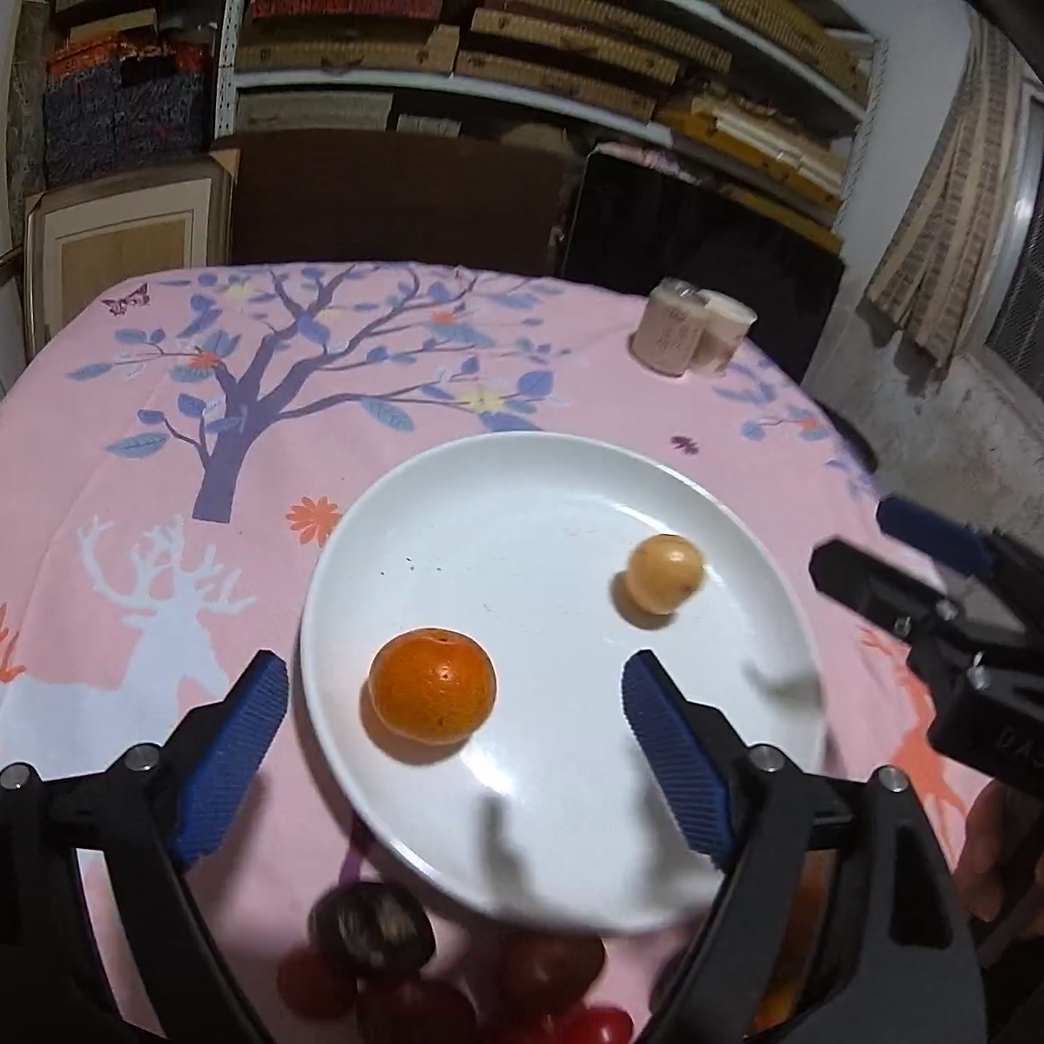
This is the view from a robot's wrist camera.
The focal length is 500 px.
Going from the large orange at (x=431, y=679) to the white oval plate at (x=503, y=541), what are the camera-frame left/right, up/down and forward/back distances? right by 0.034 m / up by 0.044 m / forward by 0.102 m
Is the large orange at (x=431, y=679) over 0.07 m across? no
